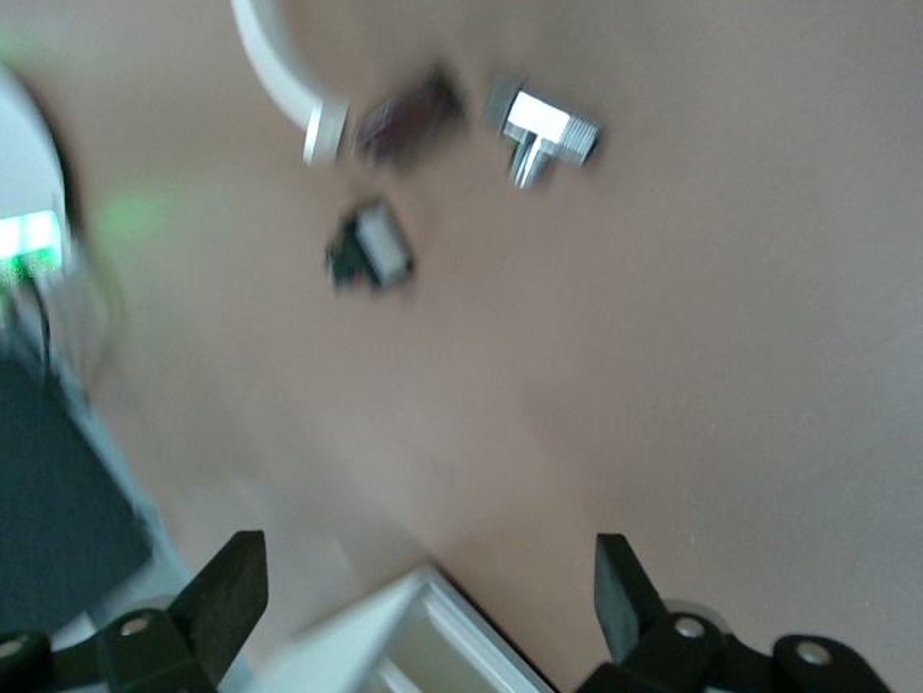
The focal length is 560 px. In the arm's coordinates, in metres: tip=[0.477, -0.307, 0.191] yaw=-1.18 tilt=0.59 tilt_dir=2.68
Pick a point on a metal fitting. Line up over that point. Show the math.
Metal fitting: pixel (544, 134)
Where the gripper would land: (599, 322)
Offset right in the picture ≈ -0.031 m
Offset up in the picture ≈ 0.101 m
Picture right, in the arm's axes = (cos(yaw), sin(yaw)) = (cos(-1.18), sin(-1.18)) = (0.381, -0.925)
Picture up, in the arm's axes = (-sin(yaw), cos(yaw)) = (0.925, 0.381)
Move = offset right * picture right + offset up * picture up = -0.031 * (0.381, -0.925) + 0.101 * (0.925, 0.381) = (0.082, 0.067) m
Target = tip + move = (0.477, -0.307) + (0.082, 0.067) = (0.559, -0.240) m
Distance to move = sqrt(0.082^2 + 0.067^2) = 0.106 m
Lined up to begin with (within 0.02 m)? 0.106 >= 0.02, so no
